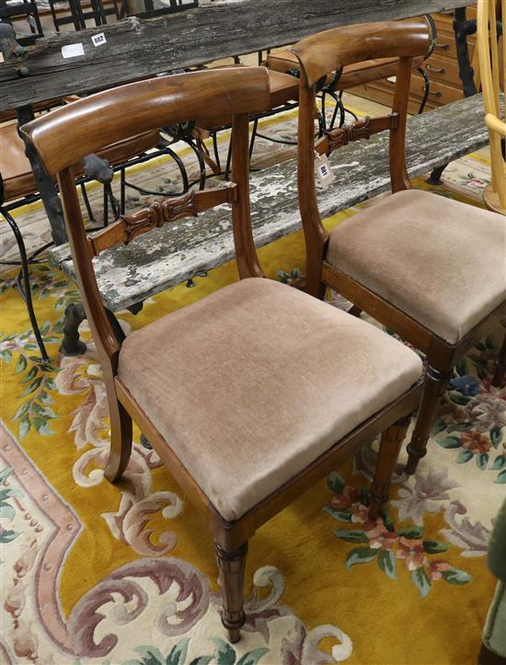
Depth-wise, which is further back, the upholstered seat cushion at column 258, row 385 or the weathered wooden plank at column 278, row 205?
the weathered wooden plank
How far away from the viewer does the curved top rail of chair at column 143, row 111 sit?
1.29 m
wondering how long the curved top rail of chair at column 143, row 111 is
0.40 m
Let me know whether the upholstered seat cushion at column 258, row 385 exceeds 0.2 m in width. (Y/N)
Y
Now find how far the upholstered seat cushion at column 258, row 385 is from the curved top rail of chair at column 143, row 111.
0.49 m
